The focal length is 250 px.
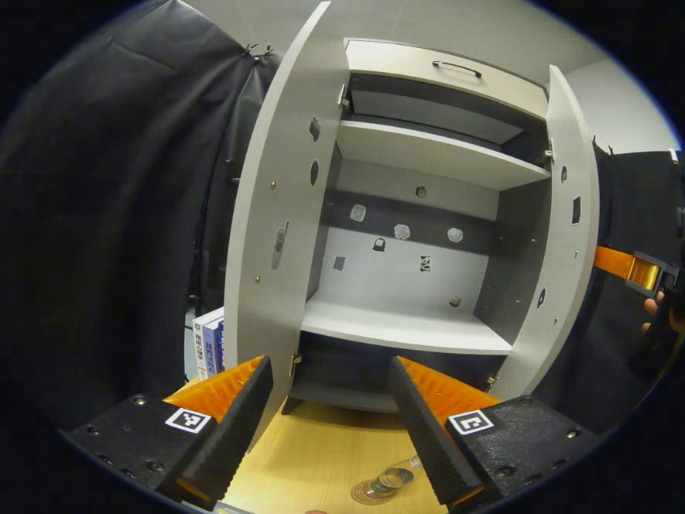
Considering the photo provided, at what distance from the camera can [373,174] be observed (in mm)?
660

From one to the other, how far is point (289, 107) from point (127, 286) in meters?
0.62

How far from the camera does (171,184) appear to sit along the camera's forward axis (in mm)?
514

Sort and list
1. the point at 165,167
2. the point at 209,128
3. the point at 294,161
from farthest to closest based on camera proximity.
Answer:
the point at 209,128
the point at 165,167
the point at 294,161

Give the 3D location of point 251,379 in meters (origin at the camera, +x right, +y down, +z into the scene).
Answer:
(-0.047, 0.073, 0.108)

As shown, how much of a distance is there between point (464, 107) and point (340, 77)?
0.33 meters

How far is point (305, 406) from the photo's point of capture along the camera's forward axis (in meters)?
0.51

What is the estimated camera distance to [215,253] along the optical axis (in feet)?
2.29

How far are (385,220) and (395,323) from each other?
1.067 feet

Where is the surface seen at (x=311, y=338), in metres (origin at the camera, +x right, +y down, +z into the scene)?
(-0.089, 0.272, 0.684)

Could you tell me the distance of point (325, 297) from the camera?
0.62 meters

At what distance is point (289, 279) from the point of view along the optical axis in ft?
1.03

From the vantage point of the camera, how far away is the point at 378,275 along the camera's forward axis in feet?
2.24

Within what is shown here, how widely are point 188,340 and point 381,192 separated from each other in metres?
0.90

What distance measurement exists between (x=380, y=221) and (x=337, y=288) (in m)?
0.25

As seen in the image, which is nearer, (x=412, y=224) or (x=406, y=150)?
(x=406, y=150)

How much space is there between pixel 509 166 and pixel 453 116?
0.768ft

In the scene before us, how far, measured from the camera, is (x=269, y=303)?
10.25 inches

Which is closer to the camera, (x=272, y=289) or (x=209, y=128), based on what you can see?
(x=272, y=289)

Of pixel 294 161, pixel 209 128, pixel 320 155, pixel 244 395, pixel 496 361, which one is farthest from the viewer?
pixel 209 128

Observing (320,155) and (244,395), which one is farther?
(320,155)

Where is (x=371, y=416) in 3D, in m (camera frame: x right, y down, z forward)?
(0.079, 0.458, 0.502)

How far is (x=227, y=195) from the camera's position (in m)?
0.68
